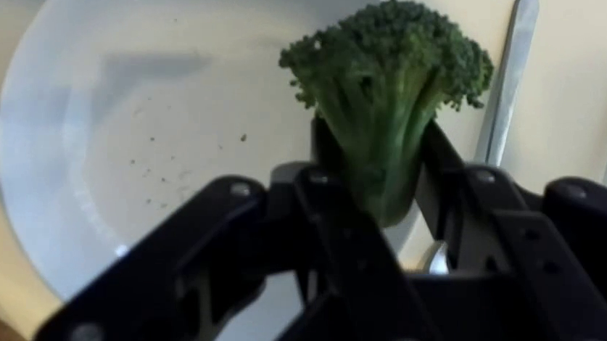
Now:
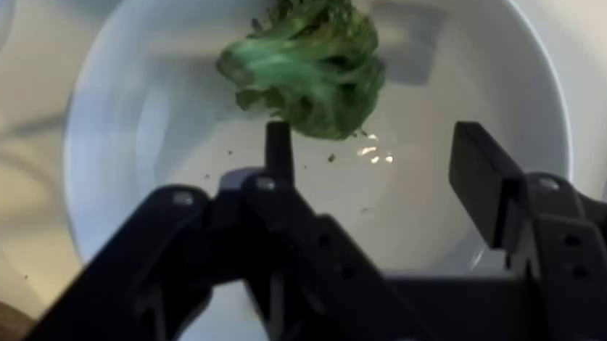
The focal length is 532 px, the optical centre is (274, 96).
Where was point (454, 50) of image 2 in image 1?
hidden
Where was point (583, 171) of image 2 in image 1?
[458, 135]
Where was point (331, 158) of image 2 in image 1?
[243, 138]
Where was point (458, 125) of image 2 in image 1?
moved
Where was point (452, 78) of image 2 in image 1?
hidden
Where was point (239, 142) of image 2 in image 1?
[160, 128]
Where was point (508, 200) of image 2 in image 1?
on the gripper
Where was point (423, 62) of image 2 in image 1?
hidden
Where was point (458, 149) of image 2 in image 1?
moved
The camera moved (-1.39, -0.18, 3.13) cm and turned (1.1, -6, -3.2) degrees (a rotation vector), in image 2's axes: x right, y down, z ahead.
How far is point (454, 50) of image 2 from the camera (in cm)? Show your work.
Match in image 1: hidden, so can't triangulate
Depth by eye: about 22.0 cm
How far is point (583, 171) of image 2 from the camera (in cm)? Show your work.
Match in image 1: (458, 135)
Lens distortion: small
With the camera's turn undone = (458, 135) rotated by (-1.1, 6, 3.2) degrees = (520, 159)
Parallax in x = 520 - 583 = -63 px
Pixels from centre = 520 - 274 = 246 px
Depth = (focal length * move right - pixels from centre * move ahead) / parallax = (532 * (-1.39) - 246 * 3.13) / (-63) = (-739.48 - 769.98) / (-63) = -1509.46 / (-63) = 24.0 cm
